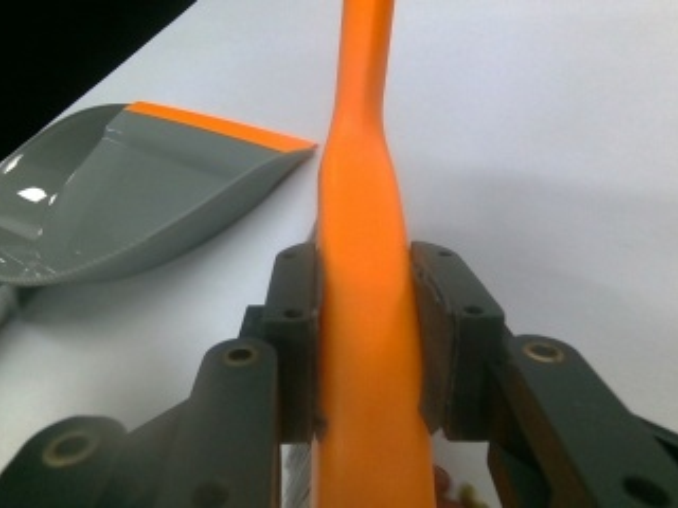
Query: Let me know how far beyond the point at (333, 229) the point at (460, 170) sits along the viewing direction.
Result: The gap is 10.9 cm.
Query: For the point at (297, 219) and the point at (439, 447), how much farther from the camera is the first?
Result: by 8.7 cm
Query: Which is nearer in depth, the point at (236, 202) or the orange brush near (361, 225)?
Result: I'd say the orange brush near (361, 225).
Query: Which one is farther, camera-wise: the point at (100, 284) or the point at (505, 229)?
Result: The point at (100, 284), I'd say.
Query: How much distance lies between the point at (236, 202) and the orange brush near (361, 225), point to point?
Result: About 13.2 cm, straight-line.
